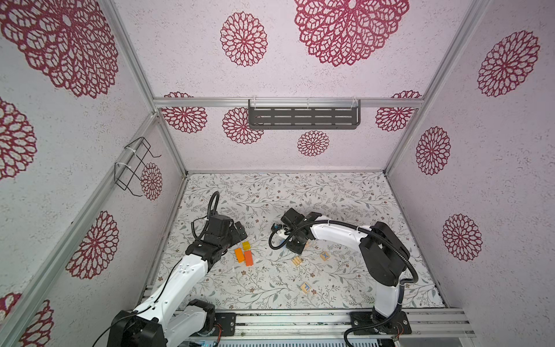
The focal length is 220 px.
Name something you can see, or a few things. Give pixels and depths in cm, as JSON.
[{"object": "red rectangular block", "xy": [247, 254], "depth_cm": 92.1}, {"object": "striped wooden cube block", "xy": [296, 260], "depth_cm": 89.3}, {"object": "blue picture cube block", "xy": [305, 287], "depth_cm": 82.4}]
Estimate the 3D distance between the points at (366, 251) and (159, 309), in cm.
45.7
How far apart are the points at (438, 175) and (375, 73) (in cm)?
50.1
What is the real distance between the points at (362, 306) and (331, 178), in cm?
65.5
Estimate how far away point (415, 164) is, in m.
1.048
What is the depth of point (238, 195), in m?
1.129
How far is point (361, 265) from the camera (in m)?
0.895
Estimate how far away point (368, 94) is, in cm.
94.8
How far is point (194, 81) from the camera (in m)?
0.895
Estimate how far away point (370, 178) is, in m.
1.213
